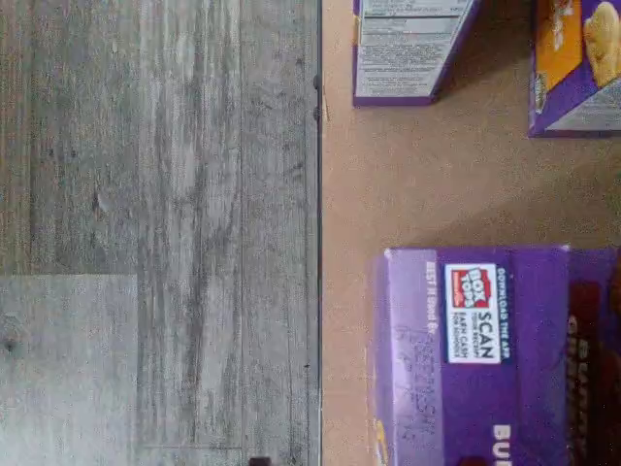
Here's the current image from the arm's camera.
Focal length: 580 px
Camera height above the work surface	35 centimetres
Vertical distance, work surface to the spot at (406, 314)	20 centimetres
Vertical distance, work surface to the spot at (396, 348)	20 centimetres
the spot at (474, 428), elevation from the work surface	20 centimetres
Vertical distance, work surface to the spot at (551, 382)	20 centimetres
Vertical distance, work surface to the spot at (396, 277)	20 centimetres
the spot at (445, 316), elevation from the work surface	20 centimetres
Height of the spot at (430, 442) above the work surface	20 centimetres
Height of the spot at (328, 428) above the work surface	0 centimetres
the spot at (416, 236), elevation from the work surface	0 centimetres
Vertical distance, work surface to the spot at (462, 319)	20 centimetres
